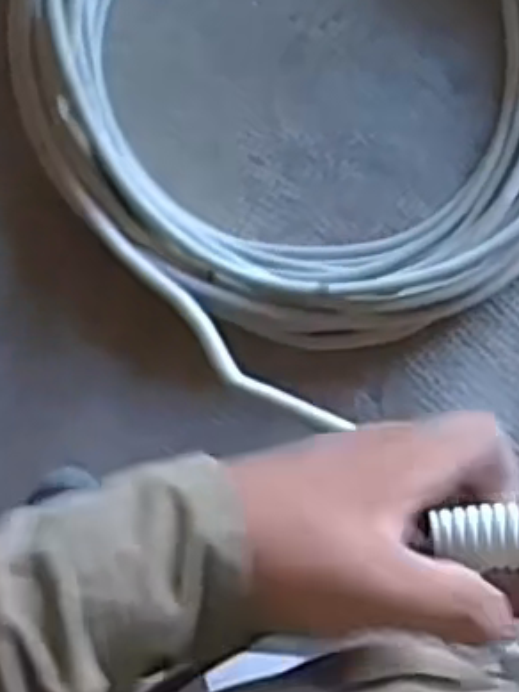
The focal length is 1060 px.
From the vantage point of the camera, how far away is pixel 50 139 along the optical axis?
138.2 cm

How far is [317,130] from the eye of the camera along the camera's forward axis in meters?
1.487

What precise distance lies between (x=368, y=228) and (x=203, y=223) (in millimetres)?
227

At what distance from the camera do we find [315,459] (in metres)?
0.378

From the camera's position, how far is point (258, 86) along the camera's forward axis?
149.5cm

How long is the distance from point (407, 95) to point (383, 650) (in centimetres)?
114.9

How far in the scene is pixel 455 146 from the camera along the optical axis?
4.779ft

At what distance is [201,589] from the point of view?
35.5 cm

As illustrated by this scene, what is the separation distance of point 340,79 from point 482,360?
44.6 cm

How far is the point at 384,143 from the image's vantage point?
1.475 meters

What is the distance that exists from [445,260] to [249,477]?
3.577 ft

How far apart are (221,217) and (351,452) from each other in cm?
110.6

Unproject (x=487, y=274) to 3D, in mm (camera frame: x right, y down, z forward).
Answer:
(316, -98, 1442)

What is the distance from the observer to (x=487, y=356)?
146.9 centimetres

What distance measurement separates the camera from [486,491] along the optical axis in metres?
0.416

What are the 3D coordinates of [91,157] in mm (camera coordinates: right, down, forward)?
(-215, -245, 1389)

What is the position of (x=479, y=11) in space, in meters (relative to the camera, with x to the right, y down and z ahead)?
(0.313, -0.477, 1.475)

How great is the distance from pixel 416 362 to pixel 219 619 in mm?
1137
